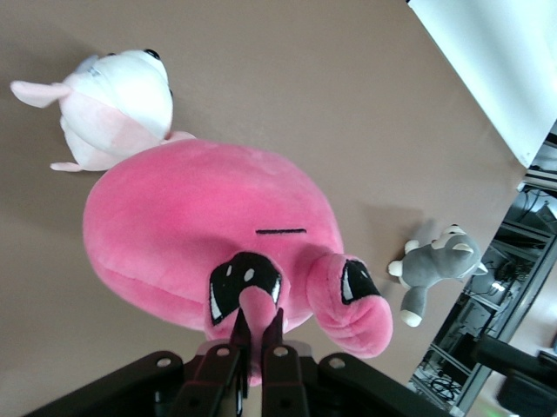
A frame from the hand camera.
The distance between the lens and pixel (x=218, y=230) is 19 centimeters.
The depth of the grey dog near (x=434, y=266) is 77 centimeters.
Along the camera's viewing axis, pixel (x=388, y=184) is 75 centimeters out.
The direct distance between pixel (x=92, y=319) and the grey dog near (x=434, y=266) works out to 69 centimeters.
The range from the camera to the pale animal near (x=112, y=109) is 30 centimeters.
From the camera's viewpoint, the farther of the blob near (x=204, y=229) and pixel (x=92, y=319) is pixel (x=92, y=319).
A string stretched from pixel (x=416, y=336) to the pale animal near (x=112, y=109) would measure 102 centimeters.
